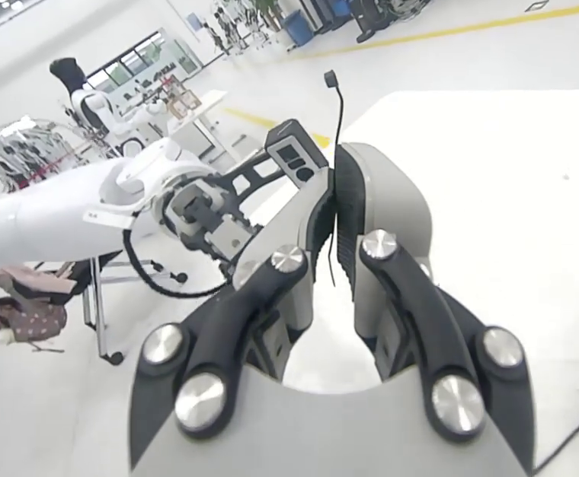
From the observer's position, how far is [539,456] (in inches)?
10.41

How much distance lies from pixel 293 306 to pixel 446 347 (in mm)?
36

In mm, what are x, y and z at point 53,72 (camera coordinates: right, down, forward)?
(-1694, -1223, 2499)

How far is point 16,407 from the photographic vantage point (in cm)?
245.0

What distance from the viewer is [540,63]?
1517 millimetres

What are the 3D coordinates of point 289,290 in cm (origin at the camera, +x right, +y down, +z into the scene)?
(0.1, 1.1, 8.5)

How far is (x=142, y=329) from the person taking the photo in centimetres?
214.7

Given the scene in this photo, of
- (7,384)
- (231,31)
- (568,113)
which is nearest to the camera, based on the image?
(568,113)

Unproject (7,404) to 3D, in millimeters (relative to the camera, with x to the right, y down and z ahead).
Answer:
(-1638, 920, 2545)

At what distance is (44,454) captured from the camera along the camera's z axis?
1.95 meters

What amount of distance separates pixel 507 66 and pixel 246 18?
4.50 metres

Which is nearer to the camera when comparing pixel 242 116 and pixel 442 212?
pixel 442 212

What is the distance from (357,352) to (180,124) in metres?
2.65

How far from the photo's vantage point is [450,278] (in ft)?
1.27

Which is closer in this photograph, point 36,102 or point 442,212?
point 442,212

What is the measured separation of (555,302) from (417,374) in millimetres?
328

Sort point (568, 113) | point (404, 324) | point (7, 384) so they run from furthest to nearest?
1. point (7, 384)
2. point (568, 113)
3. point (404, 324)

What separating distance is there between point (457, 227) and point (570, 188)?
0.443 ft

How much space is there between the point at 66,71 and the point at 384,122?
2742 mm

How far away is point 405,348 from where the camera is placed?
0.254ft

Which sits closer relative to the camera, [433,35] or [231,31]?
[433,35]

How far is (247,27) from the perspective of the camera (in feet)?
16.72

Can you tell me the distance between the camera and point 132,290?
2.55 metres
